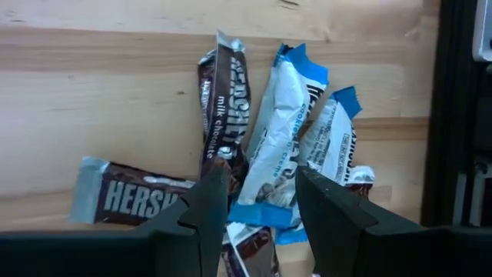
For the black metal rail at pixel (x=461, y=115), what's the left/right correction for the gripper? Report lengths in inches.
4.5 inches right.
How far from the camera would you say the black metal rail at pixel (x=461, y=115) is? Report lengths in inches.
Approx. 5.6 inches.
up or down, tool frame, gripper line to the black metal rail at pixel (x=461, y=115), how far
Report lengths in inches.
0.7 inches up.
